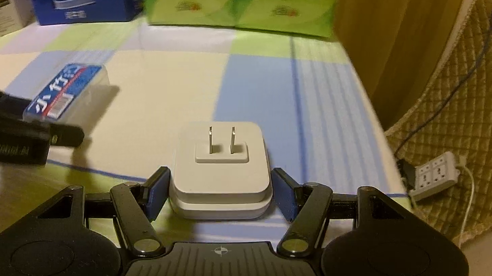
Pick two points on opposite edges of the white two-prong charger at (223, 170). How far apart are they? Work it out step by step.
Physical size ~ 5.1 cm
Opposite edges: (171, 170), (270, 170)
Apparent size = 270 - 171 = 99 px
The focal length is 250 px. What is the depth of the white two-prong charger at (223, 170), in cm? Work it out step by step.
Distance = focal length * physical size / apparent size = 250 * 5.1 / 99 = 12.9 cm
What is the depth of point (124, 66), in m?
0.28
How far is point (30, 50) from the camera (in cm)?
32.4
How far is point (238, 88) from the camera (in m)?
0.25
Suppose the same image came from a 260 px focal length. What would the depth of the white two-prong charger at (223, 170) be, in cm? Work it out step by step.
Distance = focal length * physical size / apparent size = 260 * 5.1 / 99 = 13.4 cm
